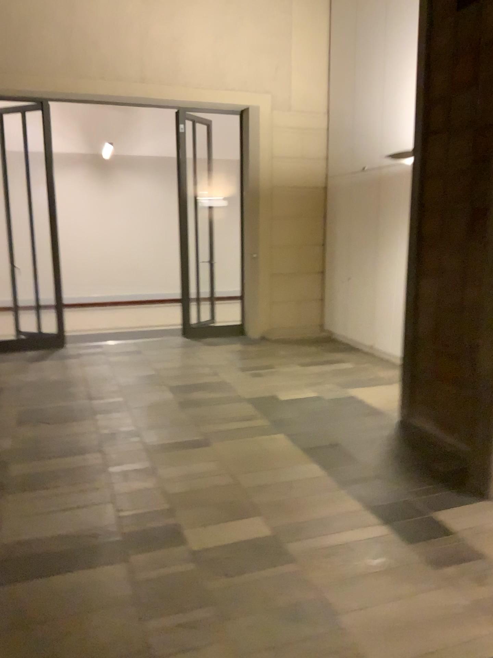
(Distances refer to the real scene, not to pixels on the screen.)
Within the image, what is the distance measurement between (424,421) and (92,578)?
9.00ft

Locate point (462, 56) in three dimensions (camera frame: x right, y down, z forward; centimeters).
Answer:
(144, -175, 365)

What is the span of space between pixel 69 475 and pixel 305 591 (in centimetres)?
178

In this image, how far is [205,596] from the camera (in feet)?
7.75

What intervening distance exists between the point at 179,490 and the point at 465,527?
63.0 inches

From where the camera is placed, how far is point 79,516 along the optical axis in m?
3.02

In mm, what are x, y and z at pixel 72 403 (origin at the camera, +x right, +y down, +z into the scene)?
(-1535, 722, 4871)

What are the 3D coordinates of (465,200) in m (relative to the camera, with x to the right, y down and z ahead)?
(1.46, -0.81, 3.68)

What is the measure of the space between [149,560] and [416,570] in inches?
49.1

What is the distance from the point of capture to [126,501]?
3.18m

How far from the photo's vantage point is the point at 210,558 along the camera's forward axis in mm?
2639

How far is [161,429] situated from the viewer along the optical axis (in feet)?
14.0

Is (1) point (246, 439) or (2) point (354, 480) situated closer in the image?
(2) point (354, 480)

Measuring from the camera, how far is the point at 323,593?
93.5 inches

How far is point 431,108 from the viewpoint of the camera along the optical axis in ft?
13.1

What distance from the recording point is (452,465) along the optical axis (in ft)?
11.9

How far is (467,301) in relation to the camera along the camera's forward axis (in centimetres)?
366

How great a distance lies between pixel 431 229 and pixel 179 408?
2495 millimetres

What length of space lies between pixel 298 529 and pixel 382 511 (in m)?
0.52
